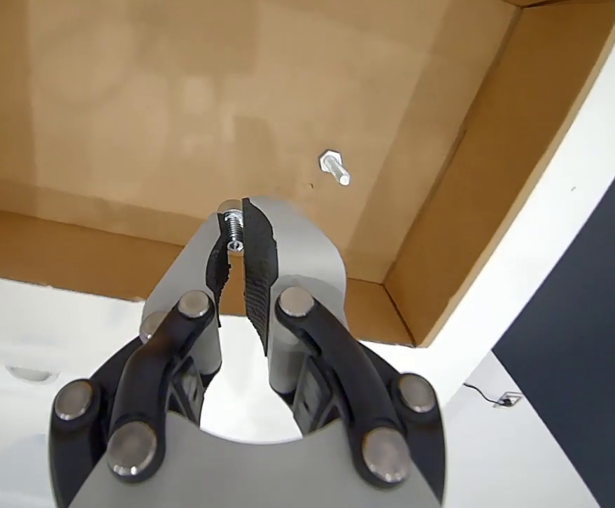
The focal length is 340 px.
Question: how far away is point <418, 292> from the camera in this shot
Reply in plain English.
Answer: Its depth is about 238 mm.

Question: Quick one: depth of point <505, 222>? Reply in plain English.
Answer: I'd say 184 mm.

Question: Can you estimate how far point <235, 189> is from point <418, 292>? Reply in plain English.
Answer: approx 142 mm

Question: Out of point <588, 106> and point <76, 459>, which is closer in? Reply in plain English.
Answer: The closer one is point <76, 459>.

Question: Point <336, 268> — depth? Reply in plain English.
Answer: I'd estimate 102 mm.

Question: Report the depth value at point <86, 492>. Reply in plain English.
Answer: Approximately 51 mm.

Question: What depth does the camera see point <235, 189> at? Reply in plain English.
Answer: That's 221 mm.

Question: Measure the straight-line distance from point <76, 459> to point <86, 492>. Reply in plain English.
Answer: I get 10 mm.

